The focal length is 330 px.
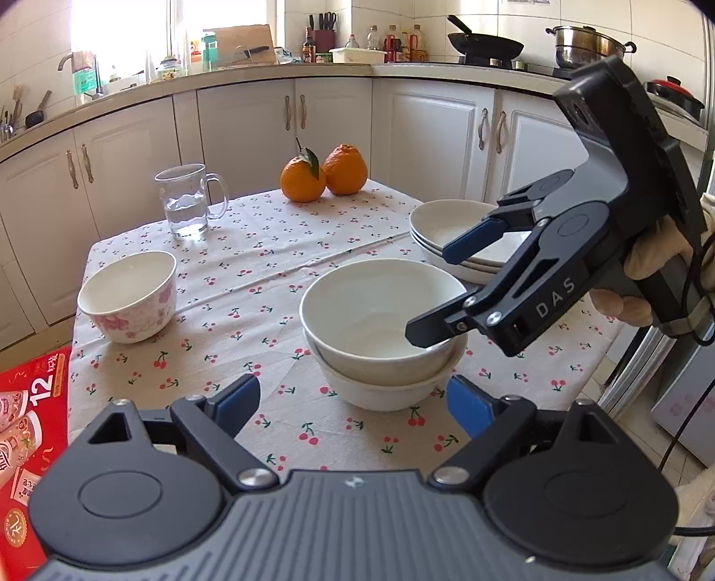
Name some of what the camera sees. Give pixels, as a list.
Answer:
- red carton (27, 424)

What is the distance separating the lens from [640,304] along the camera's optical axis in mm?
141

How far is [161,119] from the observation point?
870 millimetres

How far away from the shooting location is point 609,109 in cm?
9.4

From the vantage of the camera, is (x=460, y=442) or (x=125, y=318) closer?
(x=460, y=442)

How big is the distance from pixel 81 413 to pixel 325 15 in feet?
6.35

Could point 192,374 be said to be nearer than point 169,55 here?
Yes

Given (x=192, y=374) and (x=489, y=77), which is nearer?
(x=192, y=374)

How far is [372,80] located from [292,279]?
1.29 metres

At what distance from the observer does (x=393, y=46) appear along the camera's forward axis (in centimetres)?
132.6

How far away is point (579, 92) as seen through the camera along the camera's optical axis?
10.1 cm

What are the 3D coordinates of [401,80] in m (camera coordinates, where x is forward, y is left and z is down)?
(1.114, -0.187, -0.879)

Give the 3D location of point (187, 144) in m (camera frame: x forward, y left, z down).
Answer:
(0.979, 0.592, -0.551)

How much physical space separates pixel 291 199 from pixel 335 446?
1.475ft

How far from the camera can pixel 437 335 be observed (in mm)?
169

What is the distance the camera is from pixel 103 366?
0.24 m

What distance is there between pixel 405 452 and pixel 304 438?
2.68 inches

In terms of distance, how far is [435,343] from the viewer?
0.17m
